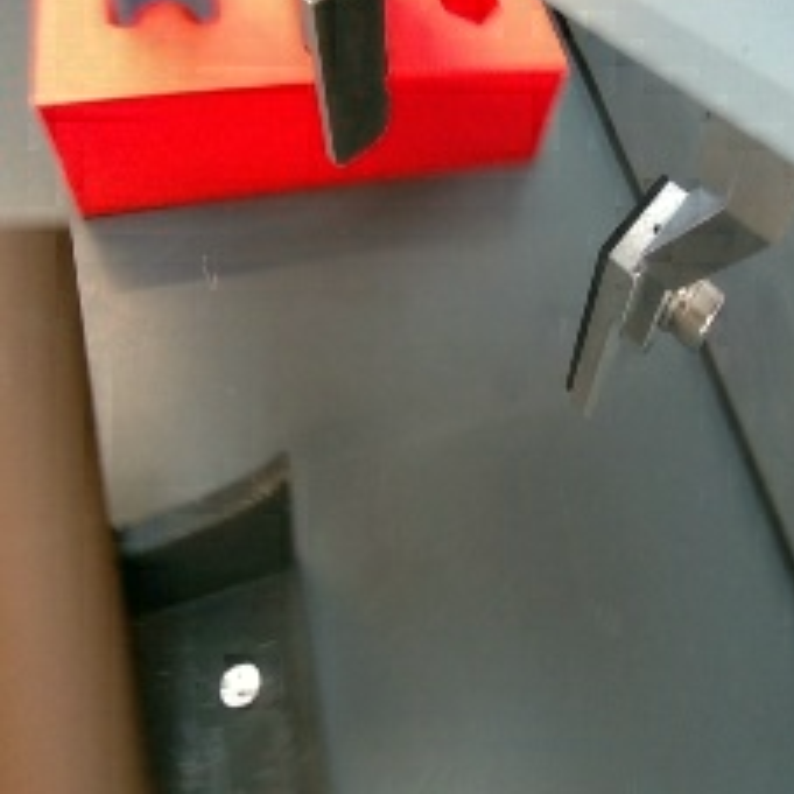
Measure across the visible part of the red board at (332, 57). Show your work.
Real size: about 22.5 cm
Edge pixels: (33, 57), (561, 57)
Apparent size = 561 - 33 = 528 px
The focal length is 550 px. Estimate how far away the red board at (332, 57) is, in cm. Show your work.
Depth = focal length * real size / apparent size = 550 * 22.5 / 528 = 23.4 cm
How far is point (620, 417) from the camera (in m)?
0.256
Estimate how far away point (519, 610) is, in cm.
21.3
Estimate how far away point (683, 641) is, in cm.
22.1
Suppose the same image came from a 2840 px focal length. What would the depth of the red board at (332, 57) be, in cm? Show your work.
Depth = focal length * real size / apparent size = 2840 * 22.5 / 528 = 121.0 cm
